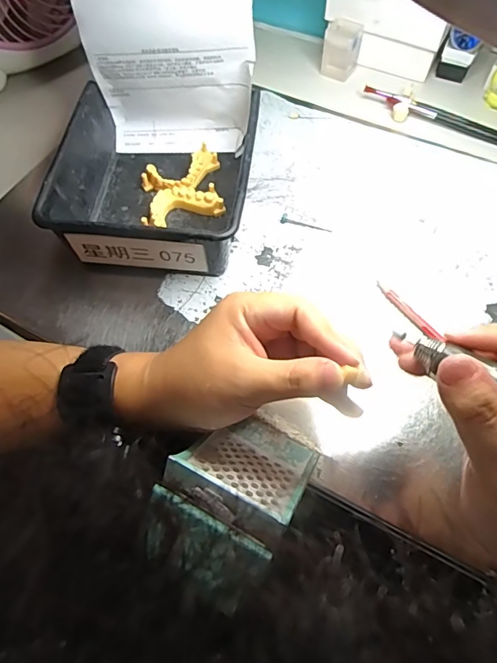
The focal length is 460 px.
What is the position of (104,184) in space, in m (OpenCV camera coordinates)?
(-0.142, -0.145, 0.452)

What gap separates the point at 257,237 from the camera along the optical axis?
1.390 feet

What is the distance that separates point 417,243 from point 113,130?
32.1 cm

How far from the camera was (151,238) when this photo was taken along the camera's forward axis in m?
0.355

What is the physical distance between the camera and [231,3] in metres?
0.367

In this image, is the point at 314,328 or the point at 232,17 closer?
the point at 314,328

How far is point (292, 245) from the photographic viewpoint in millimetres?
420

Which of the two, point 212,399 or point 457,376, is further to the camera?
point 212,399

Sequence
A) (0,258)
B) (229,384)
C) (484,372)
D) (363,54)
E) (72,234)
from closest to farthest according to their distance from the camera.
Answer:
1. (484,372)
2. (229,384)
3. (72,234)
4. (0,258)
5. (363,54)

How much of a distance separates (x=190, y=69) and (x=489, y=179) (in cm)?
30.5

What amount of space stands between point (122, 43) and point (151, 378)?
1.000 feet

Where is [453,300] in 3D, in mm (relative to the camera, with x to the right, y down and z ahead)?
(171, -26, 384)

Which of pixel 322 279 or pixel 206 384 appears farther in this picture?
pixel 322 279

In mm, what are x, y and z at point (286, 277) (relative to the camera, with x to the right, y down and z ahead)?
(33, -48, 405)

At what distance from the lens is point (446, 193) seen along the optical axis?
1.454 ft

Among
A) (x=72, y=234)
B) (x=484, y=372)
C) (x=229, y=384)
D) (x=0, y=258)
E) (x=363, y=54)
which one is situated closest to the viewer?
(x=484, y=372)

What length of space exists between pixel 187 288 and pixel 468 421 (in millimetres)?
263

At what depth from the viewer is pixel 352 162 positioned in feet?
1.543

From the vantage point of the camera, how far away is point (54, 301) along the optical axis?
39.5 centimetres

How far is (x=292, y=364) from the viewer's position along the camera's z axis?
0.255 meters

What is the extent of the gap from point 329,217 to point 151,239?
17.3 cm

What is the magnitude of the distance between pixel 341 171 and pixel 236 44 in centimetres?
15.2

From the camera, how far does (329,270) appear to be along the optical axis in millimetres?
405
